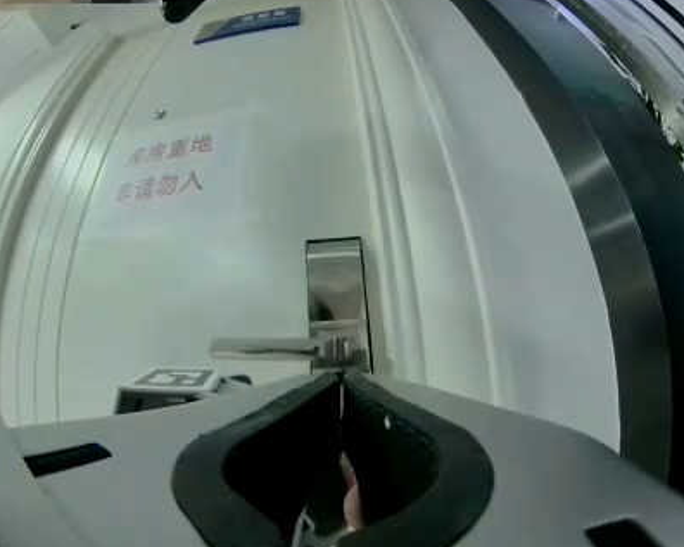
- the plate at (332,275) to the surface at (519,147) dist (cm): 33.4
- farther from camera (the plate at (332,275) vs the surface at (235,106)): surface at (235,106)
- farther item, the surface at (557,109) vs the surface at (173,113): surface at (173,113)
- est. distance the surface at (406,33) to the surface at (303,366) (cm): 58.7
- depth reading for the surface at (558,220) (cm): 29.1
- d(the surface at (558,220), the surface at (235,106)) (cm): 55.0
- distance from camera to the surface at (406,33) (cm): 37.0
